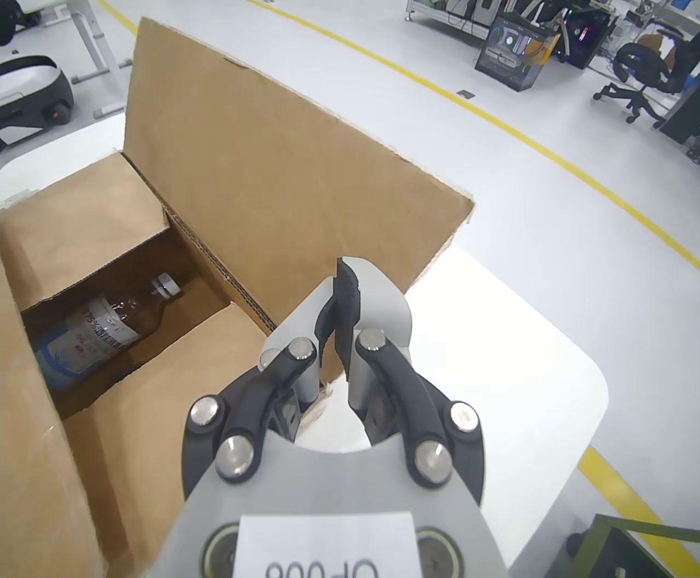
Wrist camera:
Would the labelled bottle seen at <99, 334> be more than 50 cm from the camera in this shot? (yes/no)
No.
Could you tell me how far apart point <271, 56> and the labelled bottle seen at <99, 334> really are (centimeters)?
Around 263.4 cm.
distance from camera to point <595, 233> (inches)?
Around 51.2 in.
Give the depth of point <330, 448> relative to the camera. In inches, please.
Around 11.1 in.
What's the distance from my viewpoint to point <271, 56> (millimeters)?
Around 2058 mm.
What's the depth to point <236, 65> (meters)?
Around 0.144 m.
